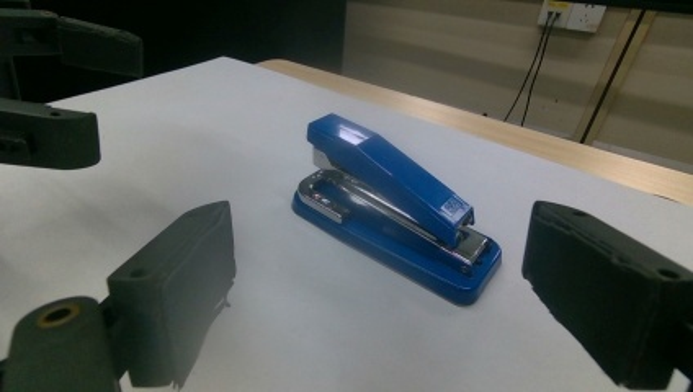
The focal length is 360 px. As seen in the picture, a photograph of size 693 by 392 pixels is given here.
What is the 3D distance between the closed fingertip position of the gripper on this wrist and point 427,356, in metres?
0.088

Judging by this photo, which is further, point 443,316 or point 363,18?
point 363,18

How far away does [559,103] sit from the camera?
1245 mm

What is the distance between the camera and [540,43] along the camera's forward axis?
3.864 ft

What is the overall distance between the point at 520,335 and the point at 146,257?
16.9 cm

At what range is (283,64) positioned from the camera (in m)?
0.575

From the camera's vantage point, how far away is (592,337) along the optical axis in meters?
0.070

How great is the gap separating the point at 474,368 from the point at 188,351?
0.131 meters

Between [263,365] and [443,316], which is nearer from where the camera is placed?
[263,365]

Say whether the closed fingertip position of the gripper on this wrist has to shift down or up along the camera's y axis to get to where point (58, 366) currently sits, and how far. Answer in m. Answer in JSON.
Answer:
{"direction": "down", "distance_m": 0.017}

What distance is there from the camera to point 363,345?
0.165 meters

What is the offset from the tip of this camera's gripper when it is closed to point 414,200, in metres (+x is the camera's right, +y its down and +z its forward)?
(0.028, -0.004, 0.080)

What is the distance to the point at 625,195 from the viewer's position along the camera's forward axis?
26.3 cm

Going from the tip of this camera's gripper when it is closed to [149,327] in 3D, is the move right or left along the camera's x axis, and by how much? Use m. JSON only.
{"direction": "left", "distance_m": 0.044}

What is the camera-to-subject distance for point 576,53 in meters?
1.148

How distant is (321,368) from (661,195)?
1.067 ft

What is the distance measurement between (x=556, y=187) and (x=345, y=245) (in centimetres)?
17.3

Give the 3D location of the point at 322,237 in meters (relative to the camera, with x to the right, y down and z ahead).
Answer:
(-0.014, 0.026, 0.222)

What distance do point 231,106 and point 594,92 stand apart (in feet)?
4.145

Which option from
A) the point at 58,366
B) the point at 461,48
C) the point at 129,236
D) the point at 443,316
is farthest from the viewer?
the point at 461,48

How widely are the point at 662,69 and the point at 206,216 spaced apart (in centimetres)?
143.6

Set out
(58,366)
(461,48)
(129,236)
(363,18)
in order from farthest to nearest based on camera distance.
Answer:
(363,18) > (461,48) > (129,236) > (58,366)

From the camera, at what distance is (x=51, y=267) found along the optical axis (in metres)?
0.201

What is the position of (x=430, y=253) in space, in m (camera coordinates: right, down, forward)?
(0.046, 0.032, 0.195)

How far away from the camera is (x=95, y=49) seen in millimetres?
197

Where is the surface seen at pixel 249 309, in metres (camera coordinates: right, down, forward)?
(-0.049, 0.058, 0.180)

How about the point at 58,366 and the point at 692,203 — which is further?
the point at 692,203
